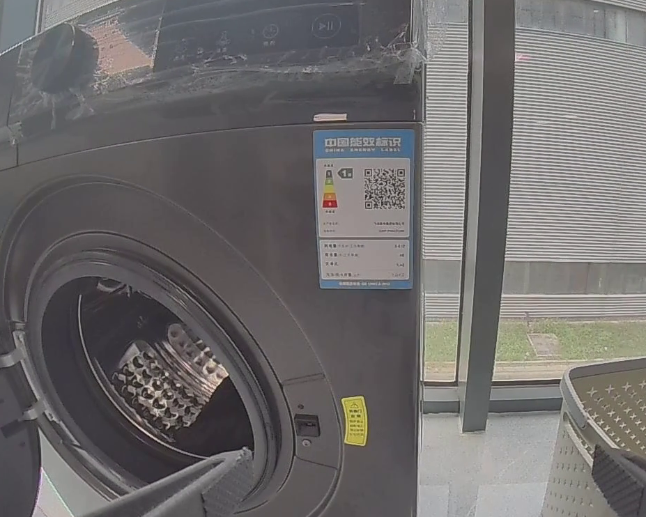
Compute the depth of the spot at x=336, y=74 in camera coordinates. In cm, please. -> 21.8 centimetres.
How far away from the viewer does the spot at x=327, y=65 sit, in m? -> 0.215 metres.
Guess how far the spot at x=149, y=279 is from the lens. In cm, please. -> 31.0 centimetres.
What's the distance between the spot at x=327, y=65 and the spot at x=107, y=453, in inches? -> 20.5 inches.
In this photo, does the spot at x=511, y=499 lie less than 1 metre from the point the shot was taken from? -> Yes.
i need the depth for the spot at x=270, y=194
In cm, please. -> 25.6 centimetres.
